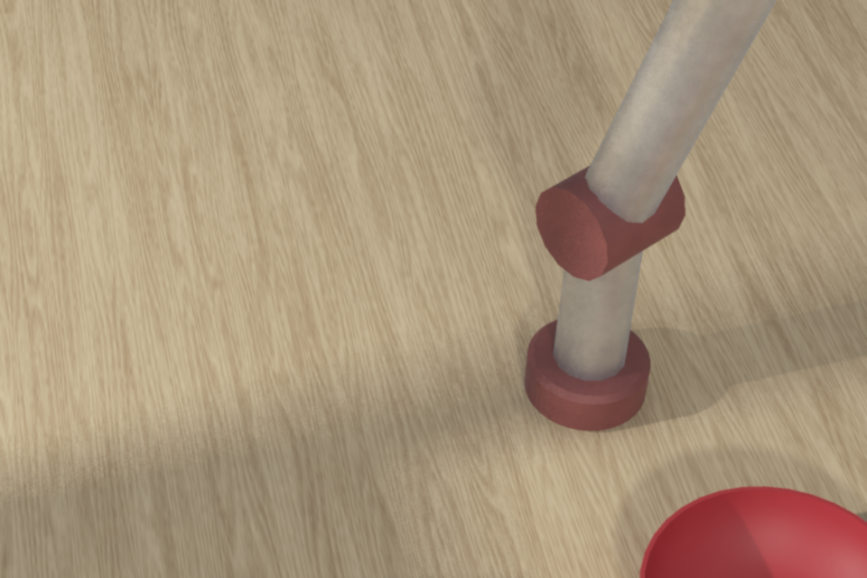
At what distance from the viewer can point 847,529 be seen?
1156mm

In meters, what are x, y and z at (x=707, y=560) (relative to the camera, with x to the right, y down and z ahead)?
(0.174, 0.172, 1.164)

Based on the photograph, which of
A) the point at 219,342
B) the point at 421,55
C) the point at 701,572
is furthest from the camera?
the point at 421,55

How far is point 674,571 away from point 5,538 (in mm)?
425

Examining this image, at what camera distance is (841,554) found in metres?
1.16

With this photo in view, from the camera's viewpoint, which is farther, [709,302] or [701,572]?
[709,302]

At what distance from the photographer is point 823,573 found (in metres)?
1.16

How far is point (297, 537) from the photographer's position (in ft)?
3.88

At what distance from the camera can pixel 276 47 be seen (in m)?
1.56

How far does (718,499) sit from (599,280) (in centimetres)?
15.8

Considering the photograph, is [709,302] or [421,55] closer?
[709,302]

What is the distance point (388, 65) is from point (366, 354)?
13.33 inches

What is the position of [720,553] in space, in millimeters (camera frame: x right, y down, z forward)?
(183, 168, 1168)

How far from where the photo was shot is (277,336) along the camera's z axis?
1313mm

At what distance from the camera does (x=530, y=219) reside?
4.639 feet

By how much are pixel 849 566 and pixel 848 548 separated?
0.037 feet

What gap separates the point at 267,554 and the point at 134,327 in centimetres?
22.7

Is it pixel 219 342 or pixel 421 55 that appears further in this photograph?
pixel 421 55

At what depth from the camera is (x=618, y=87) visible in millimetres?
1539

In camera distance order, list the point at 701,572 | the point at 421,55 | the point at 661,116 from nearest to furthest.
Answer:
the point at 661,116 < the point at 701,572 < the point at 421,55

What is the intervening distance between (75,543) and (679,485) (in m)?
0.40

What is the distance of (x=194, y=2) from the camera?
1.60m

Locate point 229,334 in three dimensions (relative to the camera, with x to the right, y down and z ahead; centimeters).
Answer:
(-14.6, 3.3, 131.2)
